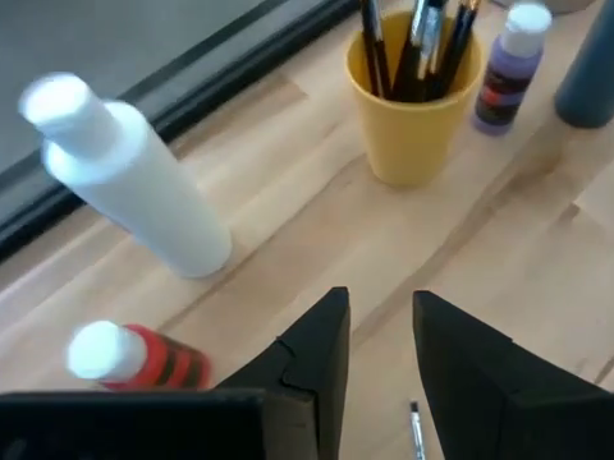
How far from the camera would you say pixel (260, 294) is in centimeters?
The depth of pixel (260, 294) is 30.3 centimetres.
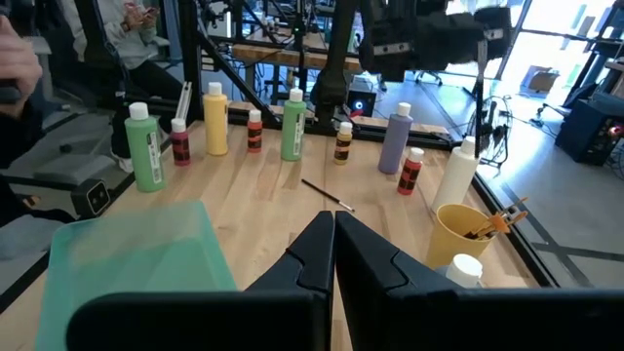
How far from the camera would you say pixel (232, 253) is in centimeters?
The depth of pixel (232, 253) is 48.6 centimetres.
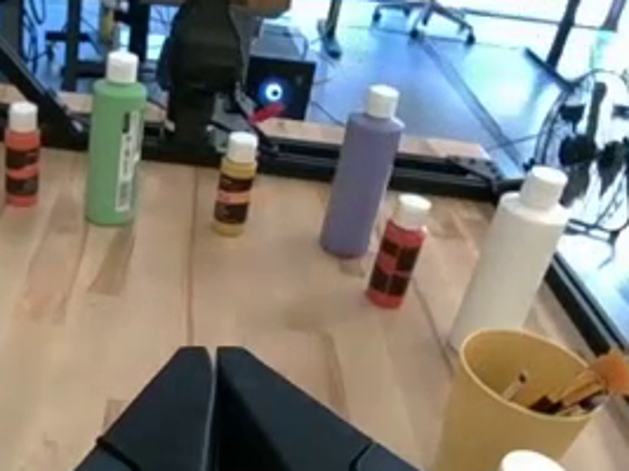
How far from the camera would you say pixel (262, 182) is in centimeters?
The depth of pixel (262, 182) is 88.7 centimetres.
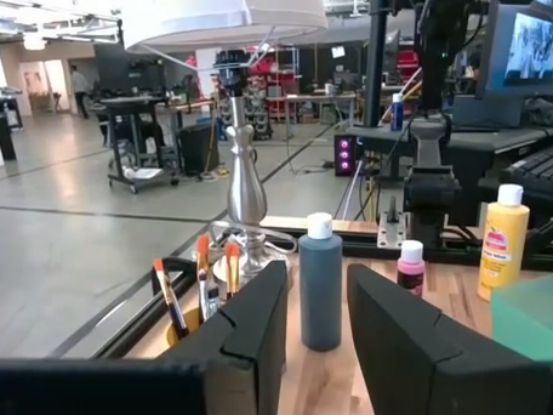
How far from the camera would you say pixel (132, 192) is in centimeters?
The depth of pixel (132, 192) is 420.9 centimetres.
